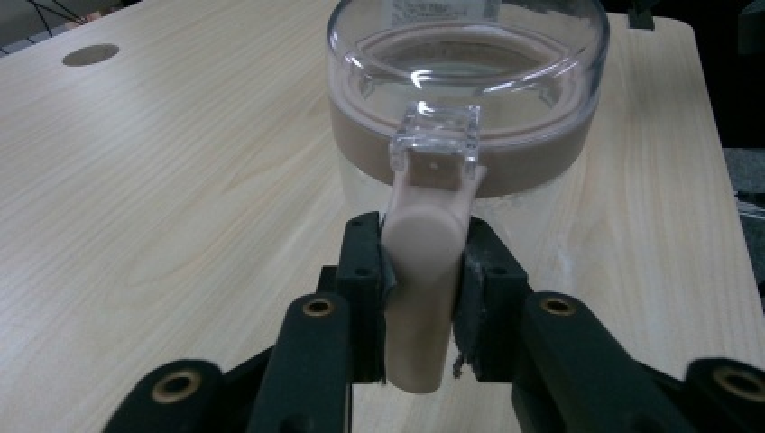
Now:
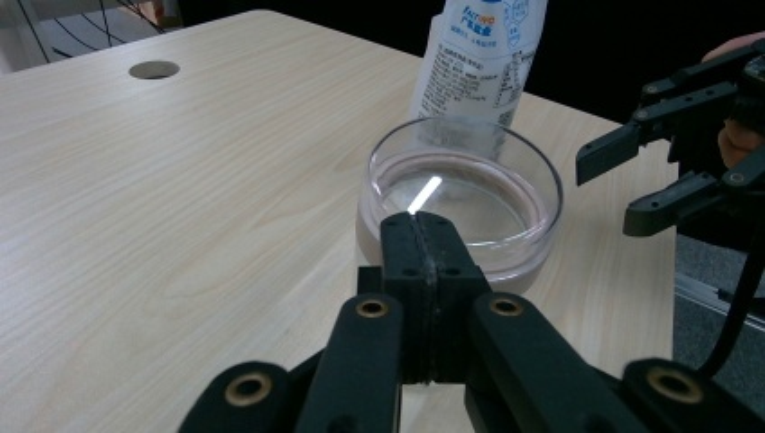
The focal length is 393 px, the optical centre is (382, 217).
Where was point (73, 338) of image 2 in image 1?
[21, 352]
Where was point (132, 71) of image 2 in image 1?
[66, 60]
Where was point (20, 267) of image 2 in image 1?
out of view
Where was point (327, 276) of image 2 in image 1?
[318, 227]
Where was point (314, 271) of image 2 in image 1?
[302, 224]
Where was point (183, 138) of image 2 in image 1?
[131, 115]
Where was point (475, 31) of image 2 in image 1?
out of view
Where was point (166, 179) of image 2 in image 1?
[117, 160]
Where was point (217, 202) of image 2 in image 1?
[178, 173]
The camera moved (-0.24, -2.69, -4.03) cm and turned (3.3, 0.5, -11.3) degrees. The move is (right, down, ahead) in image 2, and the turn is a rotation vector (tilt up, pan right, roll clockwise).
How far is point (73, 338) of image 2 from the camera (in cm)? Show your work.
In image 1: (21, 352)
Lens distortion: small
With the camera's turn undone = (21, 352) rotated by (-3.3, -0.5, 11.3) degrees = (-14, 303)
Disparity in x = -14 − 73 = -87 px
Pixels from centre = -14 − 382 = -396 px
Depth = (focal length × move right − pixels from centre × move ahead) ÷ disparity = (393 × (-0.24) − (-396) × (-4.03)) ÷ (-87) = (-94.32 − 1595.88) ÷ (-87) = -1690.2 ÷ (-87) = 19.4 cm
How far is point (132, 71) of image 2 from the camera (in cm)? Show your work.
In image 1: (66, 60)
Lens distortion: small
With the camera's turn undone = (66, 60) rotated by (-3.3, -0.5, 11.3) degrees = (103, 27)
Disparity in y = 27 − 71 = -44 px
Pixels from centre = 27 − 217 = -190 px
Depth = (focal length × move down − pixels from centre × move ahead) ÷ disparity = (393 × (-2.69) − (-190) × (-4.03)) ÷ (-44) = (-1057.17 − 765.7) ÷ (-44) = -1822.87 ÷ (-44) = 41.4 cm
